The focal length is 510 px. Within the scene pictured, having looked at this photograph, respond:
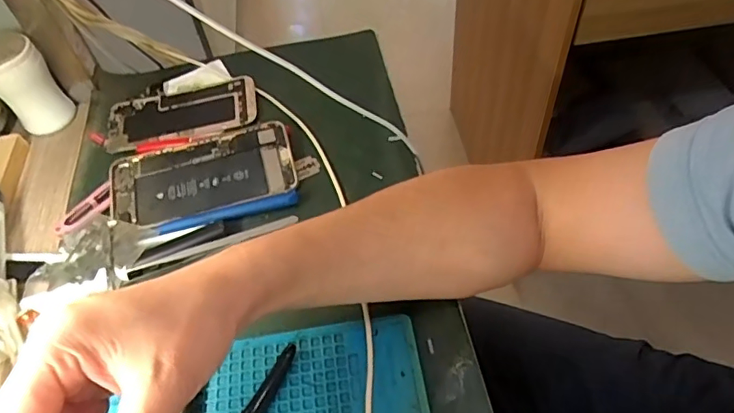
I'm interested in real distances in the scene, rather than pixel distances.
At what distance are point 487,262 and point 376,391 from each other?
109 millimetres

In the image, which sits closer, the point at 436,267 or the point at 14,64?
the point at 436,267

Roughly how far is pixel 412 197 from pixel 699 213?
158mm

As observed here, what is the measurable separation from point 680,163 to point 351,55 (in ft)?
1.064

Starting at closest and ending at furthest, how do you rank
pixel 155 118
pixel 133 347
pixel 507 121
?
pixel 133 347
pixel 155 118
pixel 507 121

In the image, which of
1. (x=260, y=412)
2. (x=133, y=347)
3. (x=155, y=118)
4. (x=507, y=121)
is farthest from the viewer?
(x=507, y=121)

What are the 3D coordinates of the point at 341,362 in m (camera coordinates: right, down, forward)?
(-0.017, 0.103, 0.339)

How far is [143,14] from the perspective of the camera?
104.7cm

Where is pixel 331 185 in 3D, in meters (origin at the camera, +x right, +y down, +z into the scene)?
(-0.030, -0.018, 0.432)

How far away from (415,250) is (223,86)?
11.99 inches

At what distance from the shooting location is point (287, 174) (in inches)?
17.29

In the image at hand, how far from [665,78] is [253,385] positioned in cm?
112.2

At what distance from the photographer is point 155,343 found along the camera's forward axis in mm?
218

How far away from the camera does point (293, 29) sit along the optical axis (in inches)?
102.84

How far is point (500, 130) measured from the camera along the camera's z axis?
134.4 centimetres

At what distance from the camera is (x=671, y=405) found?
0.507 metres

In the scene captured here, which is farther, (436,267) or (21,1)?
(21,1)

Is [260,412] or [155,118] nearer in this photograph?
[260,412]

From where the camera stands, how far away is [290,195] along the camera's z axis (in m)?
0.418

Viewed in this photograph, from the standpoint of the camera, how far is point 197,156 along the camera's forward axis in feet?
1.482

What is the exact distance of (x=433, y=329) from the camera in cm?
35.1

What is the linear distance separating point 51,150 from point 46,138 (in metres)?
0.017

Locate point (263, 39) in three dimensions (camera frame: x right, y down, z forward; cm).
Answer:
(-48.3, -77.7, 238.6)
